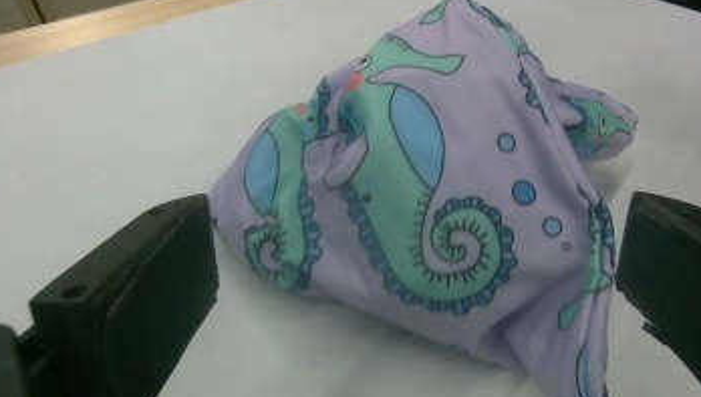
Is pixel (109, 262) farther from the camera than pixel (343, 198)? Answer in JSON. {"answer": false}
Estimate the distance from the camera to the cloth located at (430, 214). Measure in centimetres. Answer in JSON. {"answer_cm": 13.7}
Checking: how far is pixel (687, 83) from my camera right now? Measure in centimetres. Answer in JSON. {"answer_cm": 30.6}
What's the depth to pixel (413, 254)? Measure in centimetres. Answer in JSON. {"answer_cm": 14.0}
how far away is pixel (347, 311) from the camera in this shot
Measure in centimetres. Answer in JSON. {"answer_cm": 17.6}
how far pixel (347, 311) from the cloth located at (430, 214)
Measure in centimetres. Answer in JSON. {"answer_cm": 6.1}
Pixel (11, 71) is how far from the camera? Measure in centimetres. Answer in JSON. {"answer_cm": 29.3}
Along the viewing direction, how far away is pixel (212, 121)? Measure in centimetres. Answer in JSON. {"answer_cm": 26.0}
